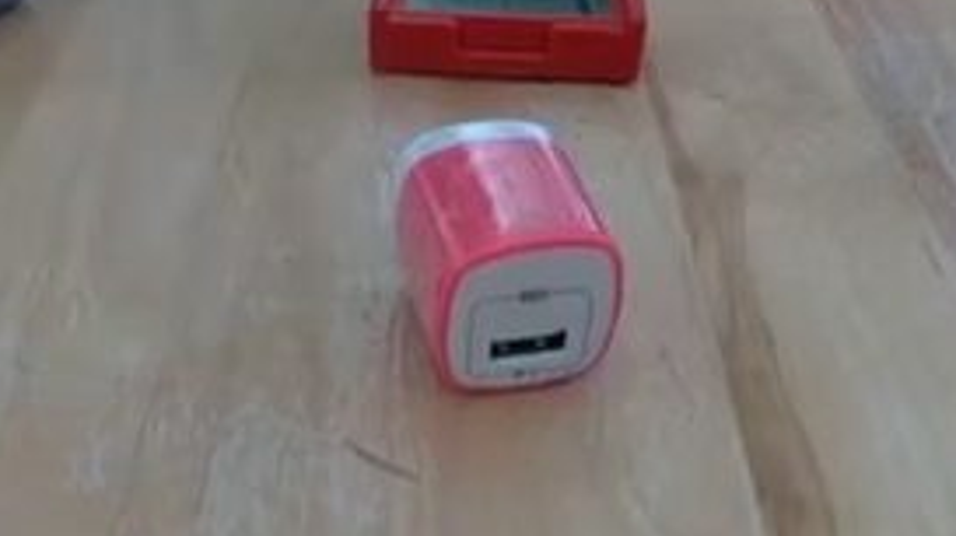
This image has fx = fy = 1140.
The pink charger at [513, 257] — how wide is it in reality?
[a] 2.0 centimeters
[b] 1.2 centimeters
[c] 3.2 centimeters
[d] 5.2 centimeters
[c]
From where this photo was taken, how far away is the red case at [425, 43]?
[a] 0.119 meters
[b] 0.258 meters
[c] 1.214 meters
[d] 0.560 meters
[b]
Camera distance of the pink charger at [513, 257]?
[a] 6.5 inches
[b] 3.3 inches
[a]
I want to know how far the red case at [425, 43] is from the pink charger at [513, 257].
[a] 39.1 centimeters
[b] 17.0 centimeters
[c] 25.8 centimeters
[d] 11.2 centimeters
[d]
